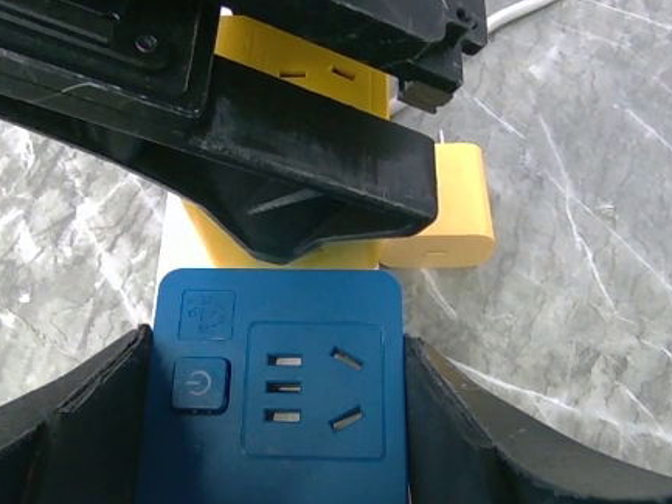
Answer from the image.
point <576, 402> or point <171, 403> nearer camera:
point <171, 403>
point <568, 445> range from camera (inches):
3.3
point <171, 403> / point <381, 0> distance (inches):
3.6
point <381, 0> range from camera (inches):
4.0
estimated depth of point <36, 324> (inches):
9.3
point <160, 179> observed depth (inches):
5.1
